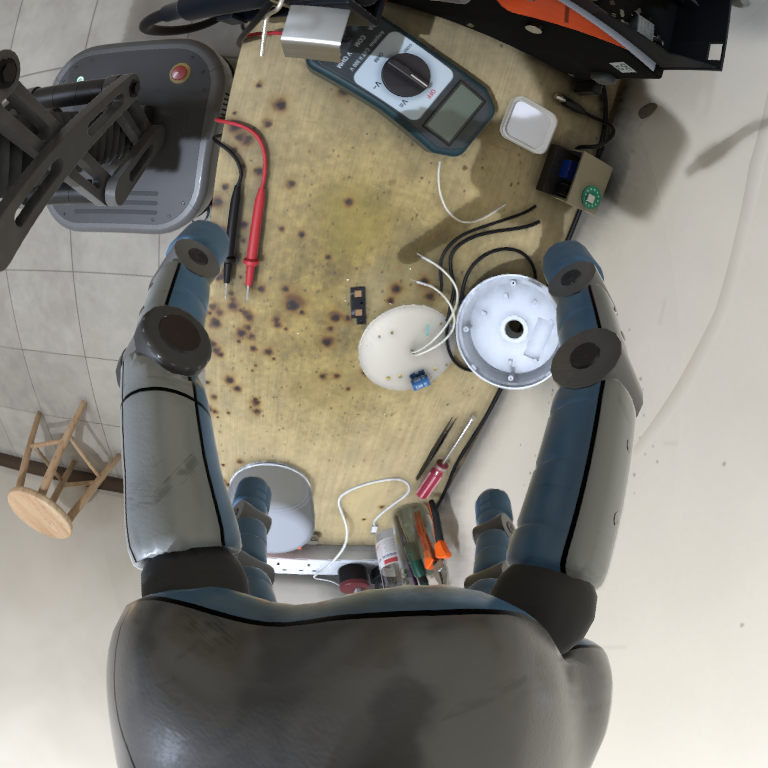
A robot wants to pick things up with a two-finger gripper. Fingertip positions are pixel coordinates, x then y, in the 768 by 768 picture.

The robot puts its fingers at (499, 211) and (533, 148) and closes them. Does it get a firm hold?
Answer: No

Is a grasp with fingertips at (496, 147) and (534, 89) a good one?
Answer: Yes

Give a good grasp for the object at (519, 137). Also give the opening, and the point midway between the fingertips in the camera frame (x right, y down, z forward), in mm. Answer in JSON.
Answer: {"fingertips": [[519, 158], [534, 91]], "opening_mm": 67, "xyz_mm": [124, -225, 258]}

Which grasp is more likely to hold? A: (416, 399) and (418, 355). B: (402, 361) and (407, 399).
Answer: A

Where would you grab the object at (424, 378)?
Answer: [[420, 391], [421, 364]]

